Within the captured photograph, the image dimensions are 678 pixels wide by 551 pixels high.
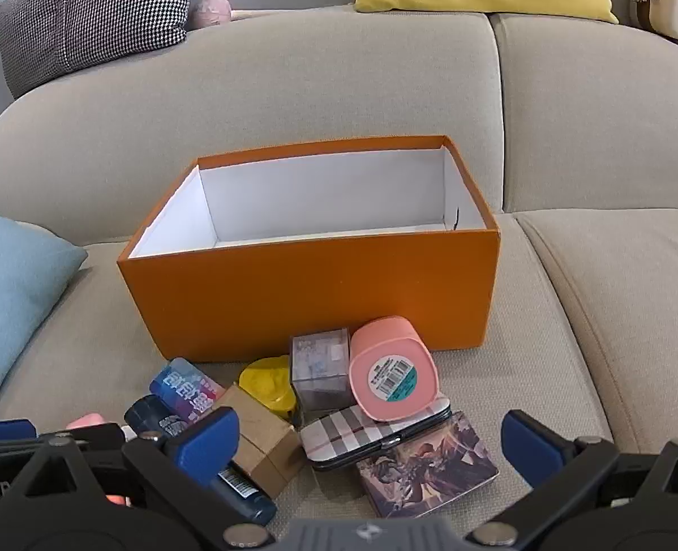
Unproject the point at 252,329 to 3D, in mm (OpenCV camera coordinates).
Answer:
(-72, 44, 341)

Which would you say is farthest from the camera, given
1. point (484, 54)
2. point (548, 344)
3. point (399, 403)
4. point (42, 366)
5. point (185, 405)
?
point (484, 54)

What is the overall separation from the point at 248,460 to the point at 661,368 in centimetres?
34.4

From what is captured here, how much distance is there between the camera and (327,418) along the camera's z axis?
0.810ft

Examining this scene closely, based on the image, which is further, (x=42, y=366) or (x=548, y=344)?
(x=42, y=366)

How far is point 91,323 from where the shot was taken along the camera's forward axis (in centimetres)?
43.3

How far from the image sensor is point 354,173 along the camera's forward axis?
18.85 inches

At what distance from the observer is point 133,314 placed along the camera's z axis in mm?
433

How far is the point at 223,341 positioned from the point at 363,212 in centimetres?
23.9

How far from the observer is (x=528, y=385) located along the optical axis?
0.30 metres

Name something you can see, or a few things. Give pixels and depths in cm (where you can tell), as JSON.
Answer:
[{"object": "open orange box", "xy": [316, 293], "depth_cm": 31.8}, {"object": "dark blue bottle", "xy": [243, 491], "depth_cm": 21.6}, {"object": "clear cube", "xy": [321, 372]}, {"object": "plaid case", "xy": [373, 428], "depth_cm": 23.4}, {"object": "brown carton", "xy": [259, 440]}, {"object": "picture card box", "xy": [430, 468], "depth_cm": 22.6}]

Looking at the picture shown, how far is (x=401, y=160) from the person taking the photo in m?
0.47

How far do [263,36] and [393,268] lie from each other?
42.3cm

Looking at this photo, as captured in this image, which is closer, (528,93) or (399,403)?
(399,403)

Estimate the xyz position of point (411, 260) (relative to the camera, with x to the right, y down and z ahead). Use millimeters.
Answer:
(51, -11, 296)

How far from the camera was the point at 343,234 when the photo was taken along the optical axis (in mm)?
512

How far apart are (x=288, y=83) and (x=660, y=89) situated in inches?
22.05

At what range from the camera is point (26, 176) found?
612 mm
